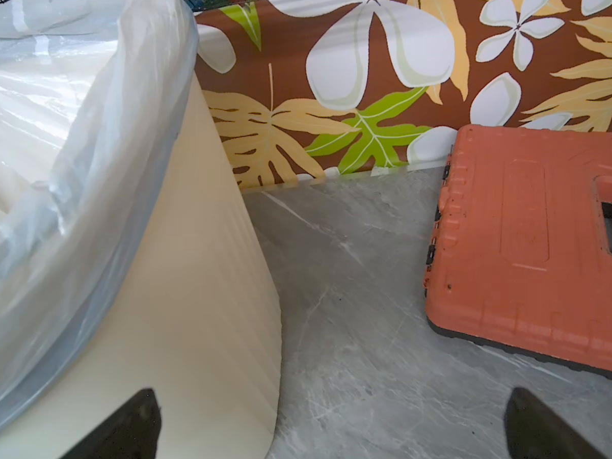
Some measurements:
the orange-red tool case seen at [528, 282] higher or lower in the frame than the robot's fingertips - higher
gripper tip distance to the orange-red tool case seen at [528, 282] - 11.0 inches
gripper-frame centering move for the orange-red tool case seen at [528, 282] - 7.0 inches right, 4.0 inches down
